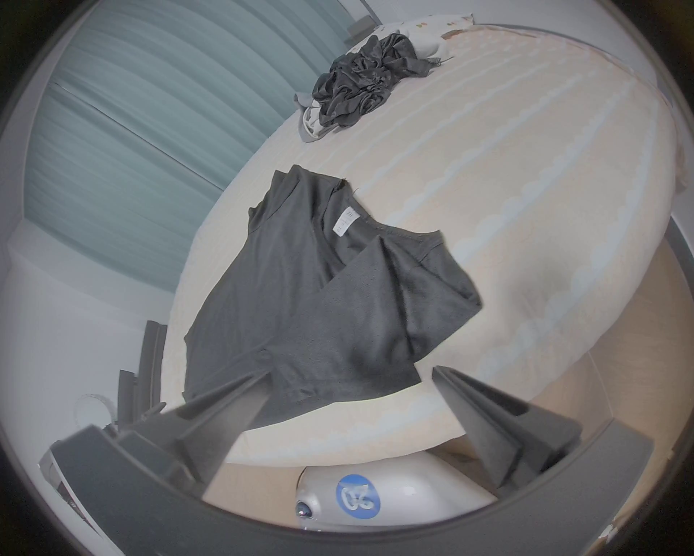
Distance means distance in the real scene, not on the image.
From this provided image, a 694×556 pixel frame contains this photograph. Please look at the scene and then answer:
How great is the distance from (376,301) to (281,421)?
178 mm

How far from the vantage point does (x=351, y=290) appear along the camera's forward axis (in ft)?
0.520

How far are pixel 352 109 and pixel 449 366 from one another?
0.468m

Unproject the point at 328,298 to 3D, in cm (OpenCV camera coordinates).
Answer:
(-1.7, 1.9, 17.0)

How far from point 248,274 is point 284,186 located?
18.5 centimetres

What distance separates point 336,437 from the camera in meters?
0.138

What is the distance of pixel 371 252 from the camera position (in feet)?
0.539

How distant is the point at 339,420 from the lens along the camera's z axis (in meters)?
0.142

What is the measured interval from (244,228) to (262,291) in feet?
0.886

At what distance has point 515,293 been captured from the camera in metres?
0.103

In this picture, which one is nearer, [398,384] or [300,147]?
[398,384]

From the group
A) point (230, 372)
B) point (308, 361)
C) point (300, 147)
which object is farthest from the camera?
point (300, 147)

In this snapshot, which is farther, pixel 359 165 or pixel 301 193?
pixel 301 193

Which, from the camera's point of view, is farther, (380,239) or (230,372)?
(230,372)

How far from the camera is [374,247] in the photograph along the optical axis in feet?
0.543

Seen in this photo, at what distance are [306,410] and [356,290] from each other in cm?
13.2

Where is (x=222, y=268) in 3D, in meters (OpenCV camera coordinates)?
(-0.334, -0.025, 0.444)

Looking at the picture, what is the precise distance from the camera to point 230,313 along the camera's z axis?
310 mm

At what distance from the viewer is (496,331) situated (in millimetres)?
104

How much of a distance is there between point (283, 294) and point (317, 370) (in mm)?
116

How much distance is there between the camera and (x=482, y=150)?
0.148m

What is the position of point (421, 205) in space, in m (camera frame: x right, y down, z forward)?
(0.074, -0.072, 0.171)

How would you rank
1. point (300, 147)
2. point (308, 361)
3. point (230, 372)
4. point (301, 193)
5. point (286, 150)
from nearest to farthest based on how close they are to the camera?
point (308, 361), point (230, 372), point (301, 193), point (300, 147), point (286, 150)
